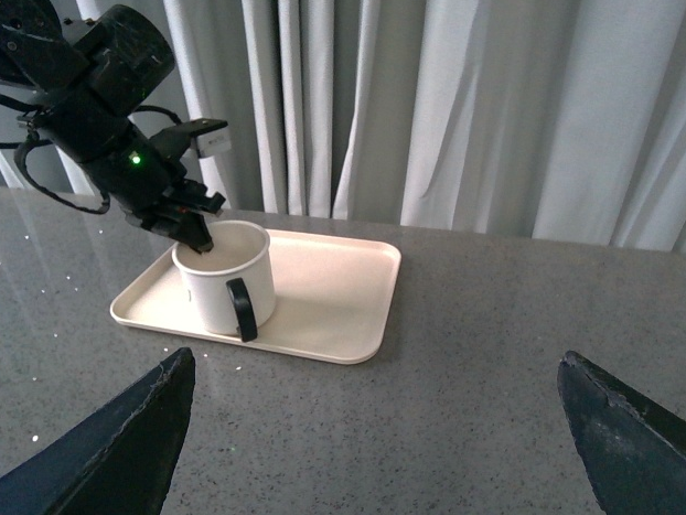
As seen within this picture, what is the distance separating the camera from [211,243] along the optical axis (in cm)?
45.3

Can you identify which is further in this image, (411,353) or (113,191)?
(411,353)

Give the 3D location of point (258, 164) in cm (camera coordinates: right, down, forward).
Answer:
(-13.4, -14.7, 69.8)

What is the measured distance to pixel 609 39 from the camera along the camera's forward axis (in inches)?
18.65

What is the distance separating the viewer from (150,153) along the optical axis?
357 millimetres

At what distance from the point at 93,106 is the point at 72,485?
32.0cm

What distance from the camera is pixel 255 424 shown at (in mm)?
368

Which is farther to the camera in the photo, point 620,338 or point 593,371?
point 620,338

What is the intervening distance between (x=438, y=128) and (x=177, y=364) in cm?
52.5

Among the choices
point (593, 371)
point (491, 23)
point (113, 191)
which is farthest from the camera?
point (491, 23)

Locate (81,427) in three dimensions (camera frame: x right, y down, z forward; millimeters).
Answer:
(-43, 28, 71)

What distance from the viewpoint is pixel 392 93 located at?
1.906ft

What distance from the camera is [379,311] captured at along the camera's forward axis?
0.493 meters

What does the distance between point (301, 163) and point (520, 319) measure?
36.9 cm

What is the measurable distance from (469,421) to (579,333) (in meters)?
0.181

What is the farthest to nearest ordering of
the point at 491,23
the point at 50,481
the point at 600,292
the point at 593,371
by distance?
the point at 600,292
the point at 491,23
the point at 593,371
the point at 50,481

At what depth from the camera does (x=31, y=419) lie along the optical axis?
0.372 metres

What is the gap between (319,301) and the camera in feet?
1.666

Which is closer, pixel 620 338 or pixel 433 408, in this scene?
pixel 433 408

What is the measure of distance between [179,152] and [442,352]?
12.21 inches

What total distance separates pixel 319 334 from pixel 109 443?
1.297 ft

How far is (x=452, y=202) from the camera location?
621 mm

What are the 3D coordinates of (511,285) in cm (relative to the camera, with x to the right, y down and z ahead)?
(20.6, 3.4, 53.7)
